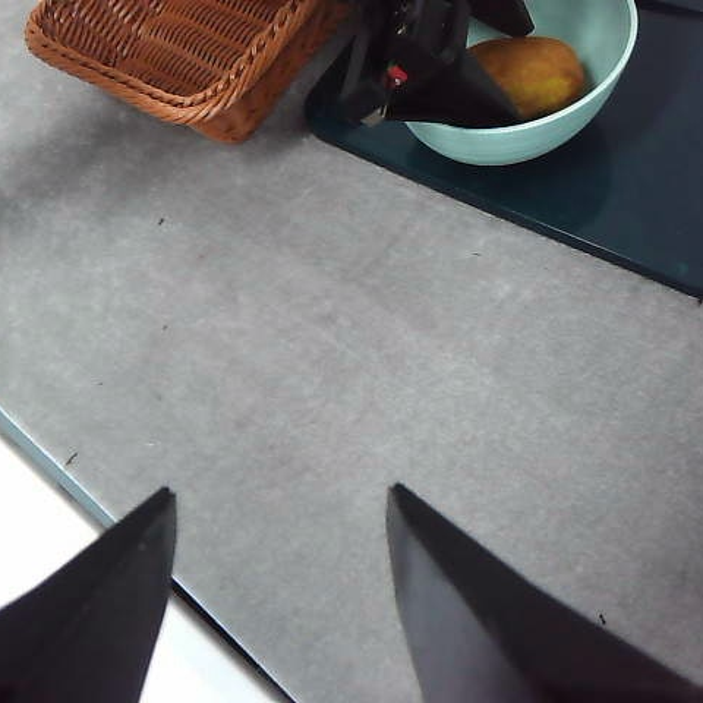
> Hit the bowl at [599, 28] from its left side, as seen in the image: would it move toward the picture's middle?
no
> Would a gripper entering from the right border of the photo reach the bowl at [599, 28] sooner than one entering from the left border?
yes
